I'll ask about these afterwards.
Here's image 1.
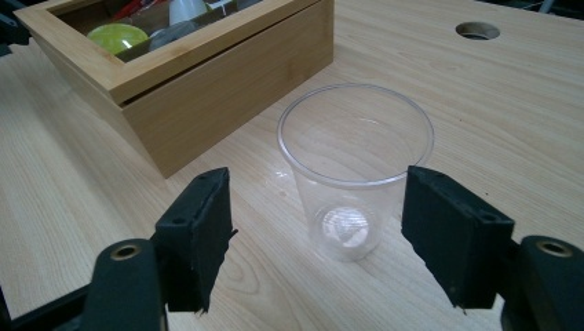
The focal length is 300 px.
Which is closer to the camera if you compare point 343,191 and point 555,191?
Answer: point 343,191
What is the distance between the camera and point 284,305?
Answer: ~17.9 centimeters
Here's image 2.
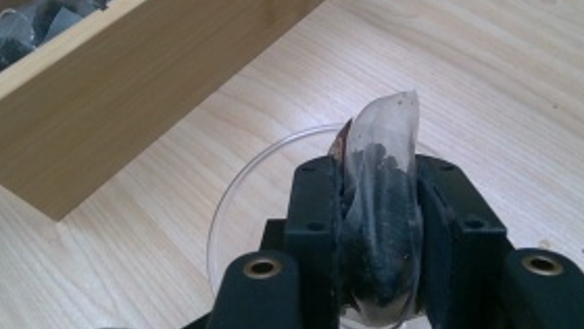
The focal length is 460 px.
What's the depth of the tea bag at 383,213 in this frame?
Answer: ~8.7 centimeters
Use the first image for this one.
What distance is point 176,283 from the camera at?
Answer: ~7.0 centimeters
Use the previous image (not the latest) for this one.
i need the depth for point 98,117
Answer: ~32.1 centimeters
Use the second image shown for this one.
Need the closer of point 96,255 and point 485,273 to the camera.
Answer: point 485,273
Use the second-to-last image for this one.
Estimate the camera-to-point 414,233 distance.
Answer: ~9.2 centimeters
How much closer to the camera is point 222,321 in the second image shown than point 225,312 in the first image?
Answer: 12.0 centimeters
